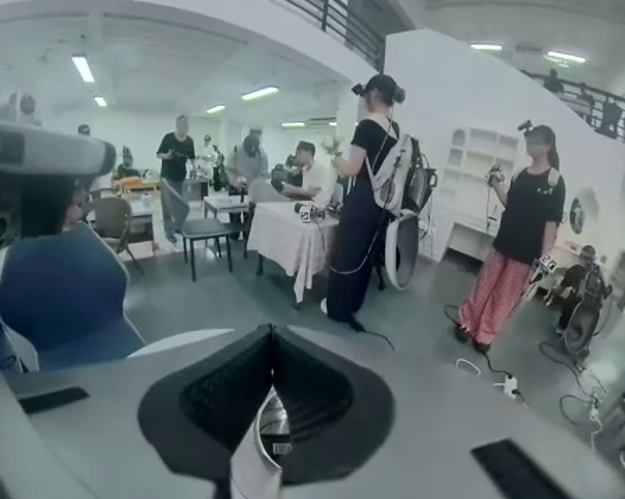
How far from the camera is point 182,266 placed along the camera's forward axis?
1.884 meters

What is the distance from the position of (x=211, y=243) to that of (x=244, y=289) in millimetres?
1035

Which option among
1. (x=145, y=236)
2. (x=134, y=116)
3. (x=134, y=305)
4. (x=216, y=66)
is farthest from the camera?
(x=134, y=116)

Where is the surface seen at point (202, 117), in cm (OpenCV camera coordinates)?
(-309.0, -384.6, 487.2)

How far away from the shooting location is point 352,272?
1.509m

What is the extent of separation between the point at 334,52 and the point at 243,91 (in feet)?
9.009

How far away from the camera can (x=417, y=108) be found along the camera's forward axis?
3.267 m

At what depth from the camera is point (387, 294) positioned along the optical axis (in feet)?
7.492

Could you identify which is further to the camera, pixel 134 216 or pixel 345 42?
pixel 345 42

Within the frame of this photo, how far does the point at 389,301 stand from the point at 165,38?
14.923 feet

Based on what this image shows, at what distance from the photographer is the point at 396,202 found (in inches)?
49.50

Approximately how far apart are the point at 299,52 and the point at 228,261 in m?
2.883

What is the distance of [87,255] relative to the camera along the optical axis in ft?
1.507

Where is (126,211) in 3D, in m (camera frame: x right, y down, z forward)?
(-1.421, -0.266, 1.219)

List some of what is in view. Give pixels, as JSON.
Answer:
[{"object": "flat white paper tea bag", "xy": [253, 476]}]

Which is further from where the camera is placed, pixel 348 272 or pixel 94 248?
pixel 348 272

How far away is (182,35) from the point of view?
169.7 centimetres

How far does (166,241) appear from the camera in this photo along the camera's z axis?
7.406ft
